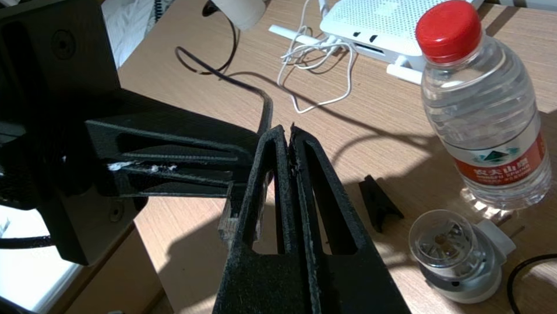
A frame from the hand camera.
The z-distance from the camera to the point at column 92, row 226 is 16.8 centimeters.
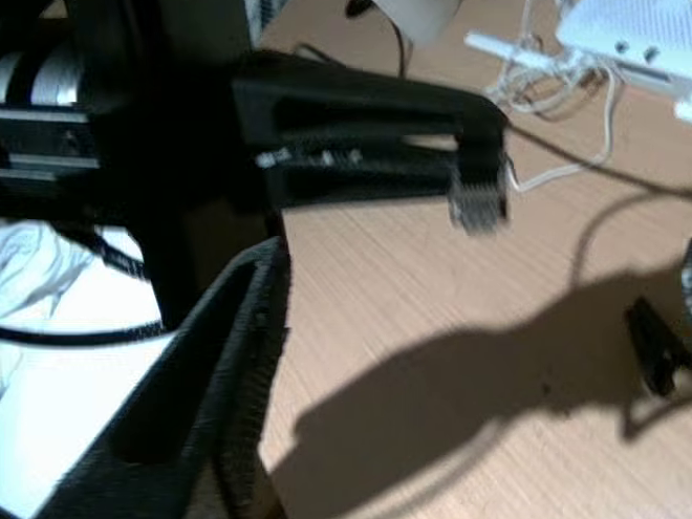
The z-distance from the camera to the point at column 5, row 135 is 18.1 centimeters.
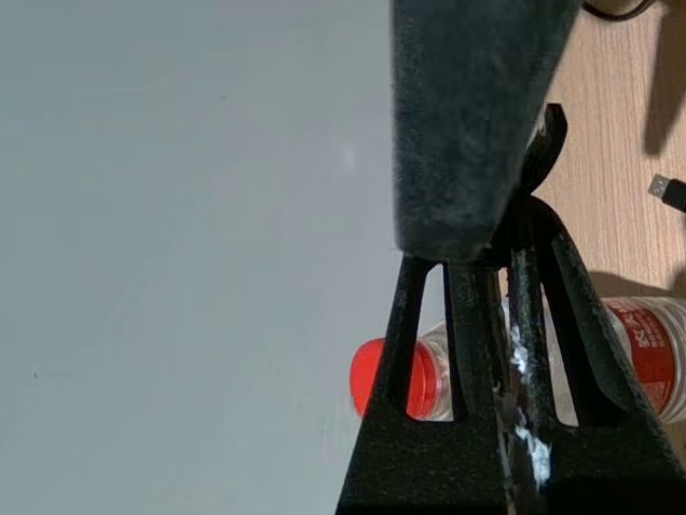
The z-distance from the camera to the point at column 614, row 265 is 44.1 centimeters.
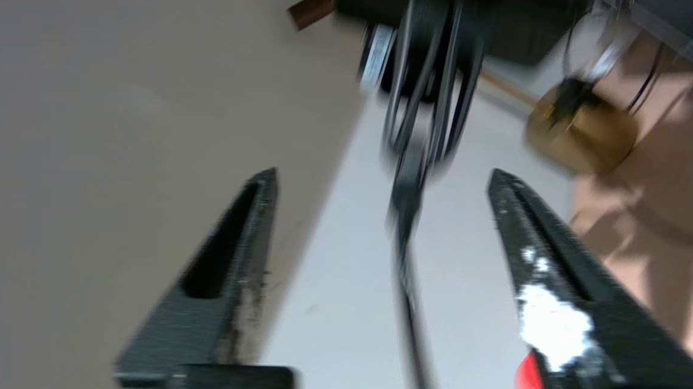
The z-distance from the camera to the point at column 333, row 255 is 45.6 centimeters.
